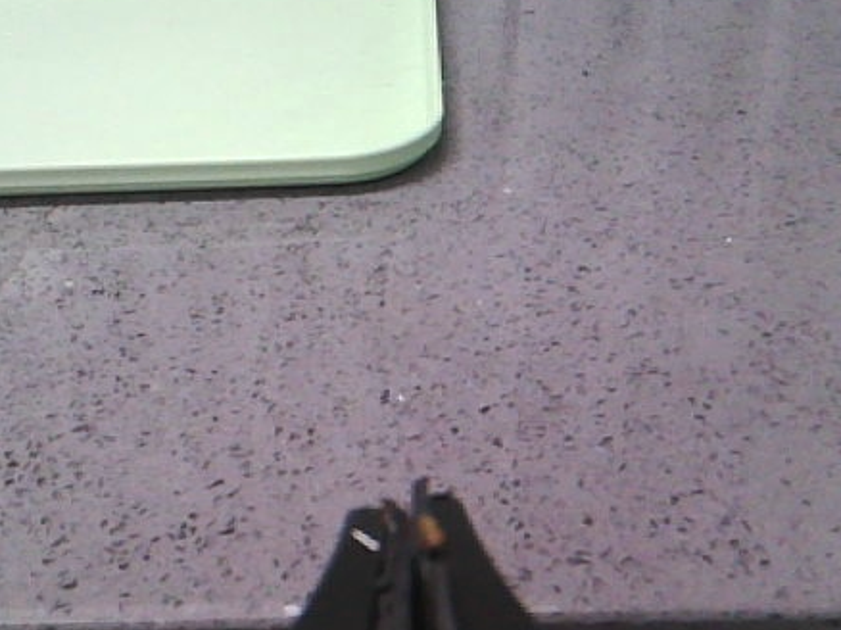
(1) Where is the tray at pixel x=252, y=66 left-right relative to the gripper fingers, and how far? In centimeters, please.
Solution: 6.4 centimeters left.
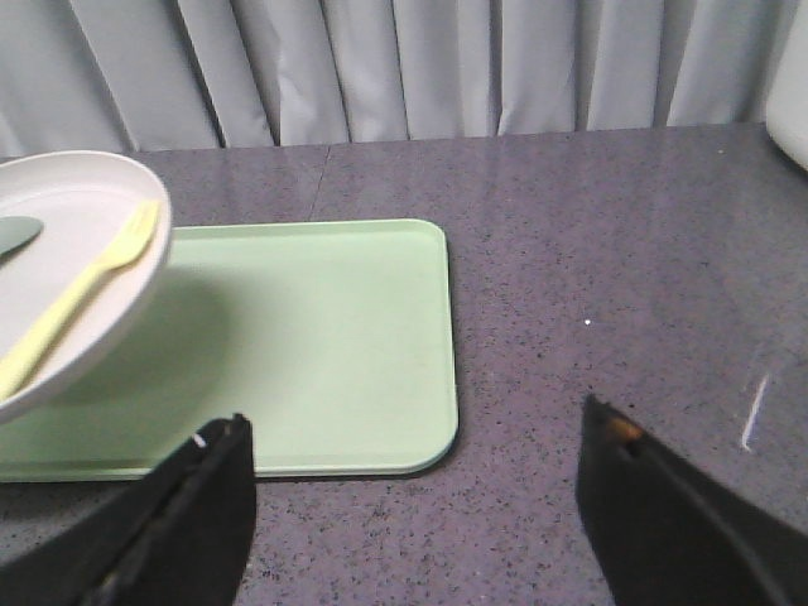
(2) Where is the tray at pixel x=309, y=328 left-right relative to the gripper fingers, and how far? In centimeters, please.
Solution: 7.1 centimeters left.
